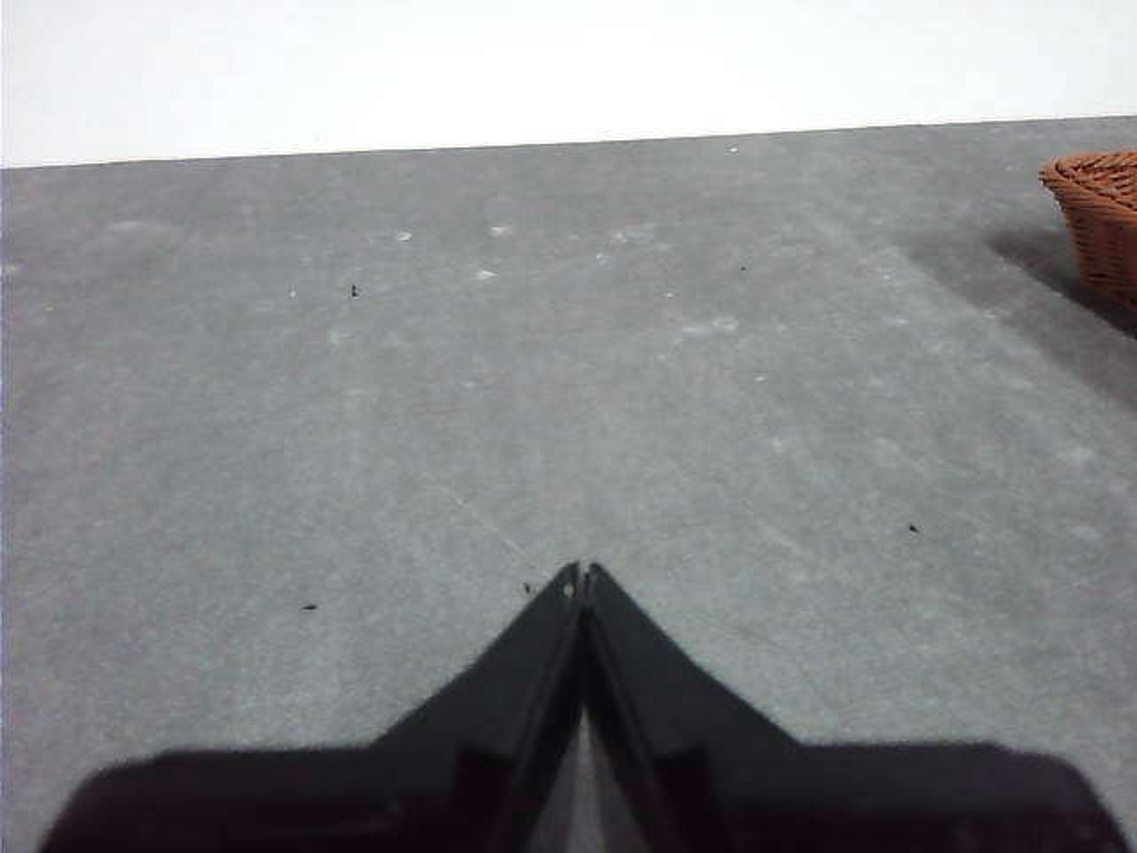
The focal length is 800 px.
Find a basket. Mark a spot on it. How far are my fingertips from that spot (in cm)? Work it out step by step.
Where the fingertips would meet: pixel (581, 590), depth: about 13.3 cm
Basket: pixel (1091, 185), depth: about 43.8 cm
Ahead = object depth - fingertip depth = 43.8 - 13.3 = 30.5 cm
Right of the fingertips: about 27.6 cm
Down from the fingertips: about -15.8 cm
Straight-line distance = sqrt(ahead^2 + right^2 + down^2) = sqrt(30.5^2 + 27.6^2 + (-15.8)^2) = 44.1 cm
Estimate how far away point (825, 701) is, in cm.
24.1
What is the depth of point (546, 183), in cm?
61.5
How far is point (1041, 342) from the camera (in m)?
0.419
